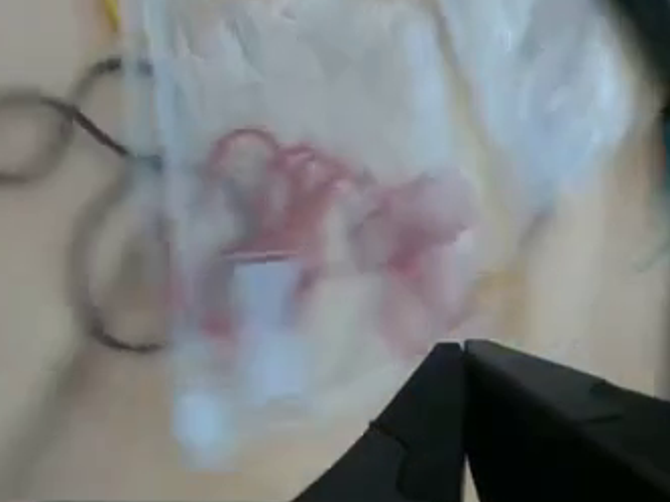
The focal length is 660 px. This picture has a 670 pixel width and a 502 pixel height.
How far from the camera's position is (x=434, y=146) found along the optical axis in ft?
0.978

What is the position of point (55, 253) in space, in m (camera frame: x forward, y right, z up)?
(0.185, -0.075, -0.001)

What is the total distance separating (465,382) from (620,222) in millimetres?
368

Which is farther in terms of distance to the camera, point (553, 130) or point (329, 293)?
point (553, 130)

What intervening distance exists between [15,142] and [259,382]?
0.102 metres

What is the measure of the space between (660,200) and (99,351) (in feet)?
1.350

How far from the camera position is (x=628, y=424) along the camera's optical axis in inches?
2.54

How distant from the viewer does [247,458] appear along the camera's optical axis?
0.213 metres

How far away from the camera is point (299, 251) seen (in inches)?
9.40

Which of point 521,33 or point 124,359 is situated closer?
point 124,359

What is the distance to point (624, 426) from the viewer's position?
0.209 ft

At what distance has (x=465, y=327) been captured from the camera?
0.294 metres

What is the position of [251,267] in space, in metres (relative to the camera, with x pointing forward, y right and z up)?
(0.225, -0.028, -0.006)

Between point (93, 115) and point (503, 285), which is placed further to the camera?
point (503, 285)

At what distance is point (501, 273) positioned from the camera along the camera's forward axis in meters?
0.317

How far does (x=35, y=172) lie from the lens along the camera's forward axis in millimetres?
185

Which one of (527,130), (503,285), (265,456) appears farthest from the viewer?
(527,130)

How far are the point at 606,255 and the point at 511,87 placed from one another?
126 mm

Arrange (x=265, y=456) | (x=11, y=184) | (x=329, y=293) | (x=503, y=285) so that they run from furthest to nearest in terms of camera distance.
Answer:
(x=503, y=285) > (x=329, y=293) > (x=265, y=456) > (x=11, y=184)

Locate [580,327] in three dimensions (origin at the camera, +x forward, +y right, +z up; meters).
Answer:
(0.359, 0.140, -0.044)

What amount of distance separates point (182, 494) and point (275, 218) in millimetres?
95

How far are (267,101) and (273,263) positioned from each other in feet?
0.193

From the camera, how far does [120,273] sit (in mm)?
196
